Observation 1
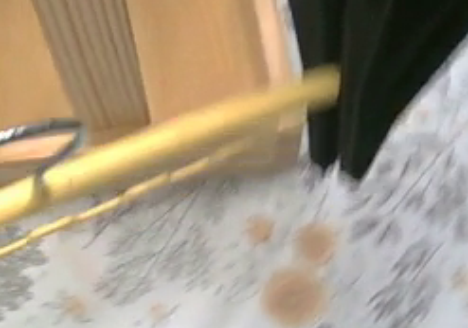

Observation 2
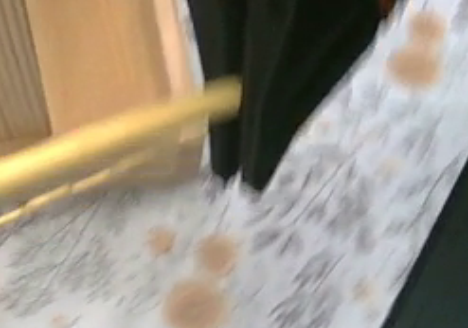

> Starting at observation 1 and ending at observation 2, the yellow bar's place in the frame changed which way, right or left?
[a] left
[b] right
[a]
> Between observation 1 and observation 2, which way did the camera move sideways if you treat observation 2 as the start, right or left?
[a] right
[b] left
[b]
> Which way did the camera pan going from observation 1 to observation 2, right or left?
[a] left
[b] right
[b]
